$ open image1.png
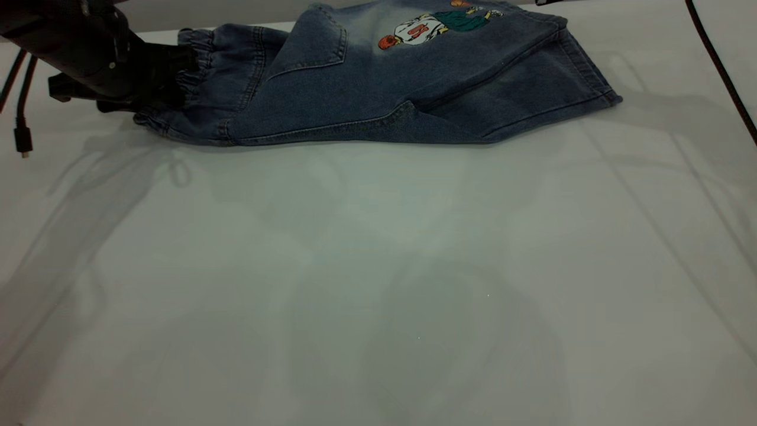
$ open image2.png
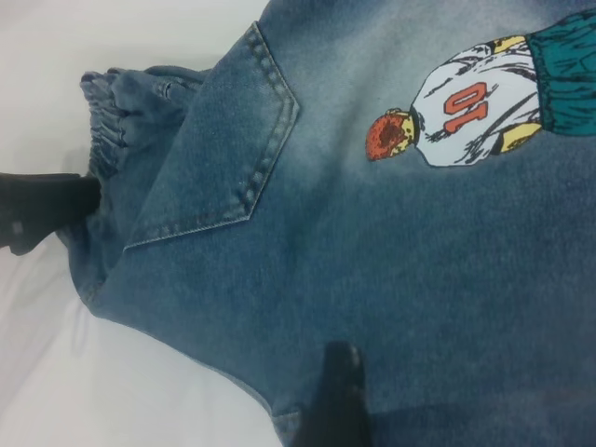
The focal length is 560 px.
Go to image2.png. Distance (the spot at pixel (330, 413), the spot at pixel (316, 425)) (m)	0.004
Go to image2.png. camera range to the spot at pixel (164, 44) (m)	0.493
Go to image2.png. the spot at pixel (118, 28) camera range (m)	0.542
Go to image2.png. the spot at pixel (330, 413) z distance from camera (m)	0.096
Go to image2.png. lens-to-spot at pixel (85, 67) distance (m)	0.553
